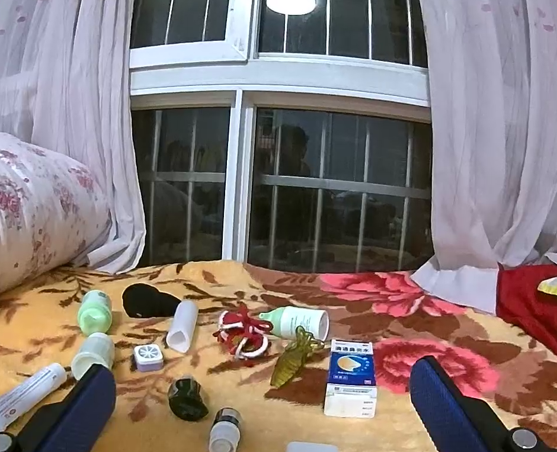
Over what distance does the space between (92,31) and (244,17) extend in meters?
0.37

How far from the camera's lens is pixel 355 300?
663 mm

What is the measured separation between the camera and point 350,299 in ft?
2.20

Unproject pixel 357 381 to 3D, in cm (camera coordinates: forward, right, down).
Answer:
(33.9, 8.1, 15.6)

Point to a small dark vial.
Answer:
(226, 432)

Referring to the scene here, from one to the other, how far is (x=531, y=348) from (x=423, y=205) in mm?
485

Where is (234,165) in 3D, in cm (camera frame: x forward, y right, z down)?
(78.5, -9.5, -13.2)

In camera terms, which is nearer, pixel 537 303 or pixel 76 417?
pixel 76 417

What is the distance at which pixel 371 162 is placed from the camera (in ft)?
2.89

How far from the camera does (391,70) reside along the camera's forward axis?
693 mm

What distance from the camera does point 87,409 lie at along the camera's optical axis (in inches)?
3.17

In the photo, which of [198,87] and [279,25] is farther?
[279,25]

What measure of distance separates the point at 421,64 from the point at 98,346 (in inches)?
37.10

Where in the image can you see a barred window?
(278, 185)

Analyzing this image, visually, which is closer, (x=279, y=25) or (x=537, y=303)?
(x=537, y=303)

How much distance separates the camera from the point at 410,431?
288mm

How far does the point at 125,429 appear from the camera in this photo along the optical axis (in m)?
0.24

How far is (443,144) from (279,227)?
45.0 cm

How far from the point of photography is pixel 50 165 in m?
0.65
